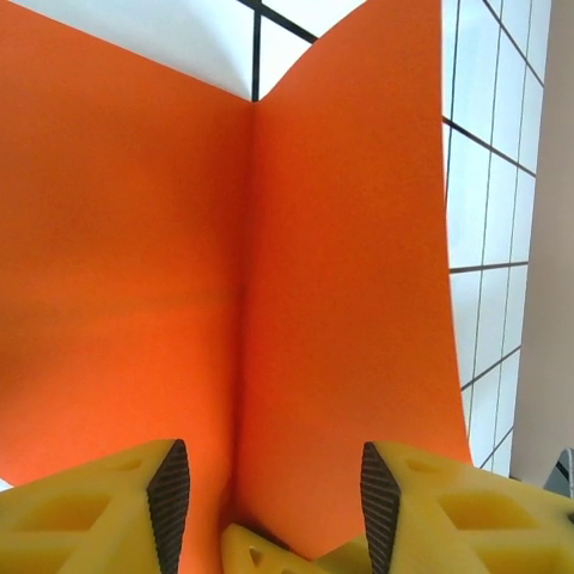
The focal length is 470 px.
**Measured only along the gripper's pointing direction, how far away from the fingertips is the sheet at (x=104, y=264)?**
Approximately 5 centimetres.

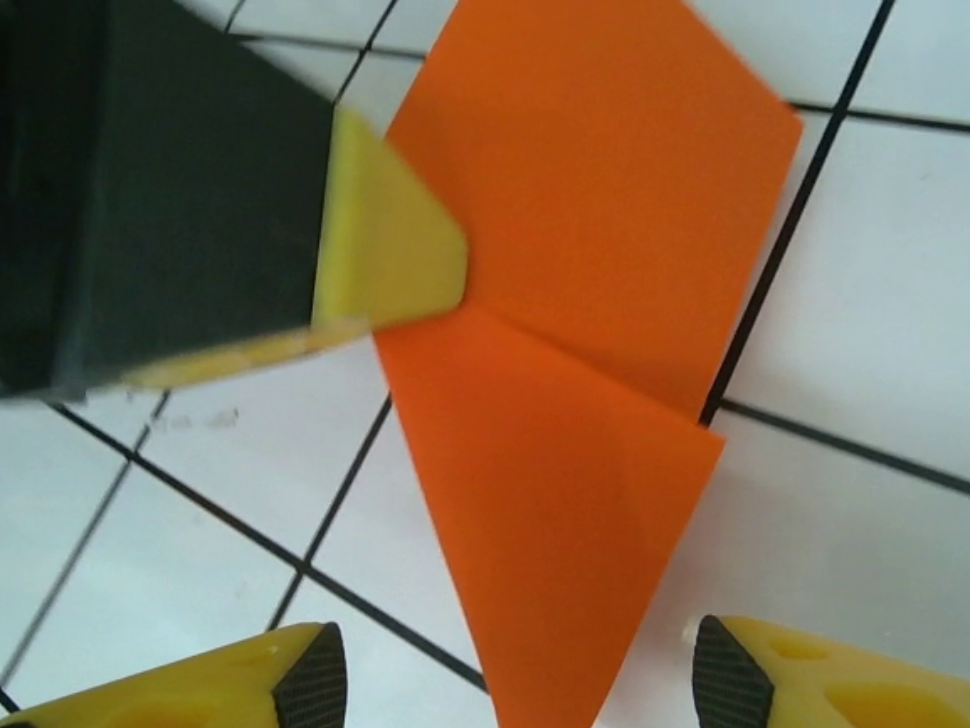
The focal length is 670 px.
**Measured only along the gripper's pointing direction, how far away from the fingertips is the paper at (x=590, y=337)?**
Approximately 7 centimetres.

